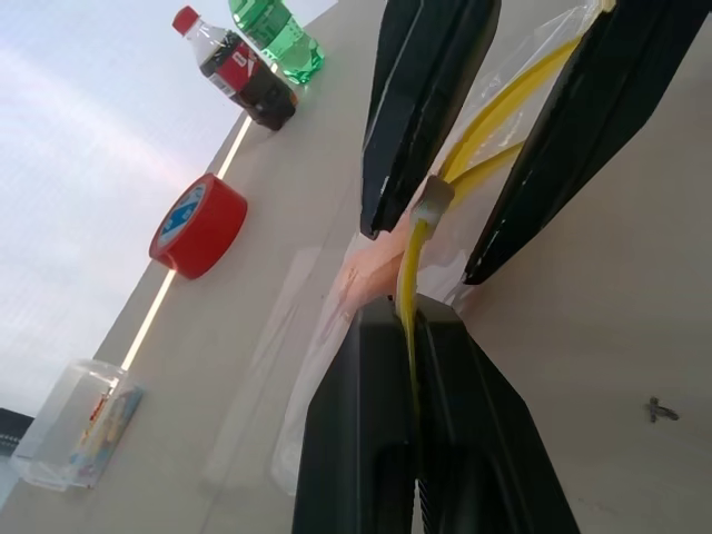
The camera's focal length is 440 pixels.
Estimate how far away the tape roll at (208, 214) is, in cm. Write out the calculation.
Real size: about 10.0 cm
Edge pixels: (171, 267), (228, 186)
Apparent size = sqrt((228 - 171)^2 + (267 - 186)^2) = 99 px
Depth = focal length * real size / apparent size = 440 * 10.0 / 99 = 44.4 cm
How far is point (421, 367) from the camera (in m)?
0.07
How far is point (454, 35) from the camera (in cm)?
6.9
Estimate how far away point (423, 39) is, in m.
0.07
